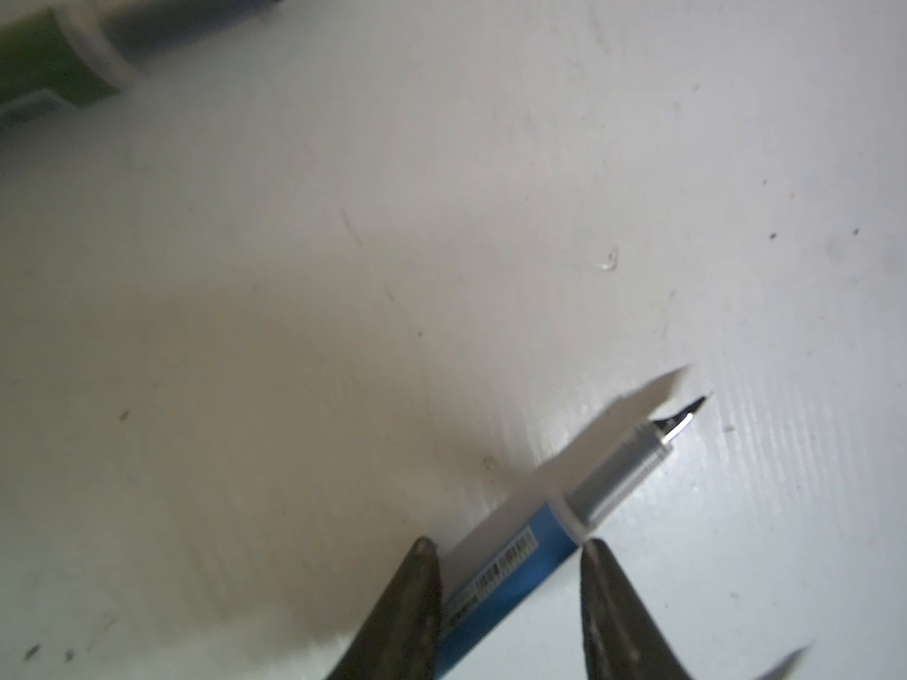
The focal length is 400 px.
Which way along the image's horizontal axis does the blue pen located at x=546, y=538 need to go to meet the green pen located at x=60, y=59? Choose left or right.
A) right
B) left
B
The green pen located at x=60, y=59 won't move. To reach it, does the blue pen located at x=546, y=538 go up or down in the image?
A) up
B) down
A
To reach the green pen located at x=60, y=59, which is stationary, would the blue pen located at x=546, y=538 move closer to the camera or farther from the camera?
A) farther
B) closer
B
